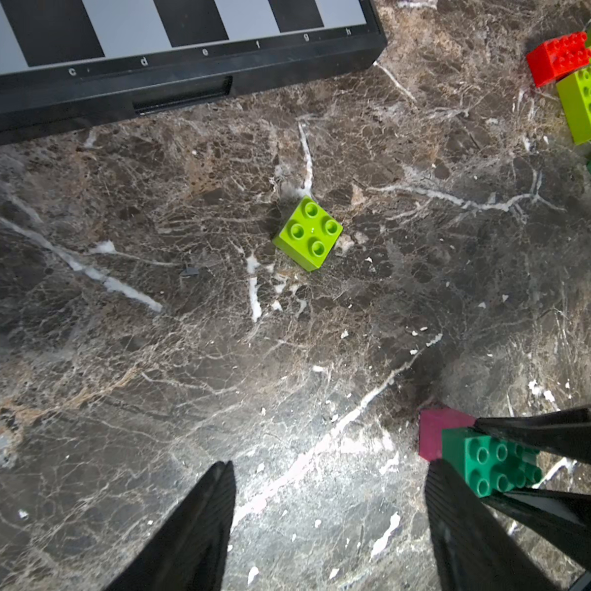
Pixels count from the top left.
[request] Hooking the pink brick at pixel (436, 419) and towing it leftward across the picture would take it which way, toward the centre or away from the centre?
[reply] Toward the centre
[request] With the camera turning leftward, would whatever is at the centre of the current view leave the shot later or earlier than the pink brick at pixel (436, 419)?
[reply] Later
